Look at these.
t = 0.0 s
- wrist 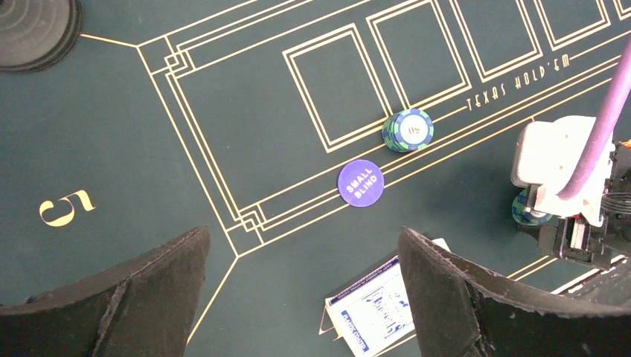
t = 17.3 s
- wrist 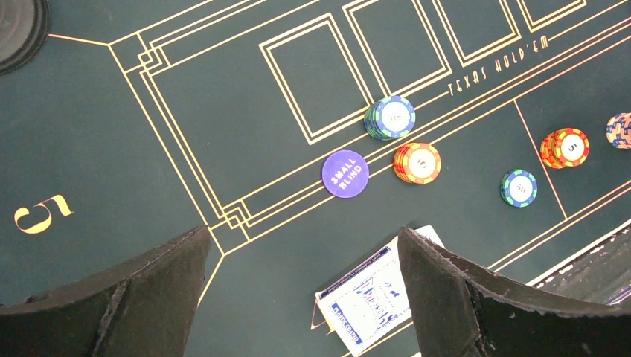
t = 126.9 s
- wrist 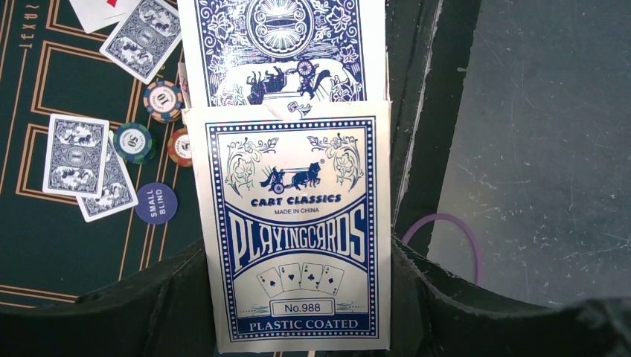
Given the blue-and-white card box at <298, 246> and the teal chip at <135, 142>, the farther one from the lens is the teal chip.
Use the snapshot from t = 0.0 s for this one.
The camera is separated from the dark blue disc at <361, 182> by 0.320 m.
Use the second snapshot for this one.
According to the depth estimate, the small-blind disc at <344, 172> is 0.316 m from the camera.
